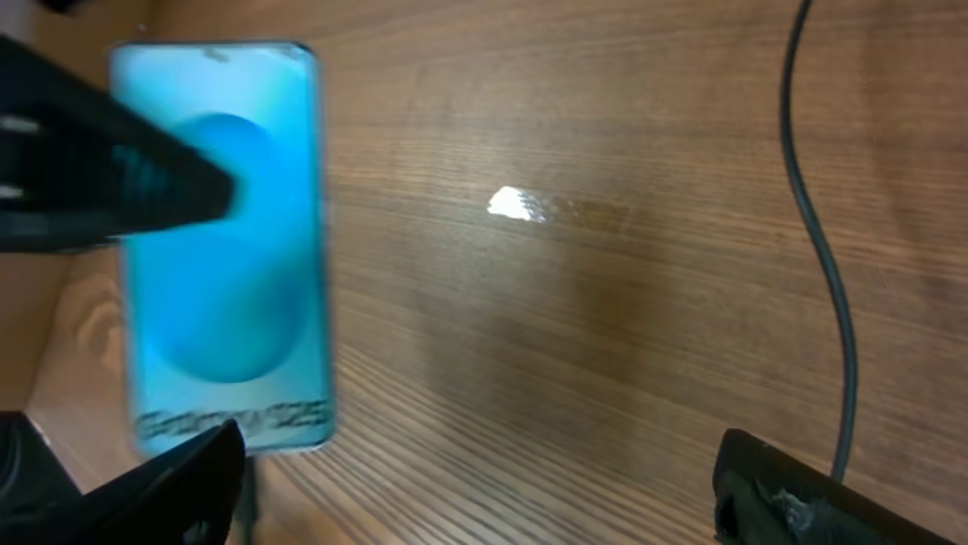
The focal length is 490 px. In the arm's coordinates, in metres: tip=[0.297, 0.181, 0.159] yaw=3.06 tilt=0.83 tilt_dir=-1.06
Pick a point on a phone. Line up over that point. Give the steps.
Phone: pixel (223, 277)
Where the gripper would land: (665, 414)
Gap right in the image ≈ -0.110 m
Gap up in the image ≈ 0.048 m
Image right, in the arm's axes = (cos(yaw), sin(yaw)) = (cos(3.06), sin(3.06)) = (-0.997, 0.082)
Image up, in the arm's axes = (-sin(yaw), cos(yaw)) = (-0.082, -0.997)
Move = gap right · image right + gap up · image up = -0.110 · (-0.997, 0.082) + 0.048 · (-0.082, -0.997) = (0.106, -0.057) m
New position = tip + move = (0.297, 0.181) + (0.106, -0.057) = (0.403, 0.124) m
Length of the move = √(0.106² + (-0.057)²) = 0.120 m
Lined up already (within 0.02 m)? 0.120 ≥ 0.02, so no
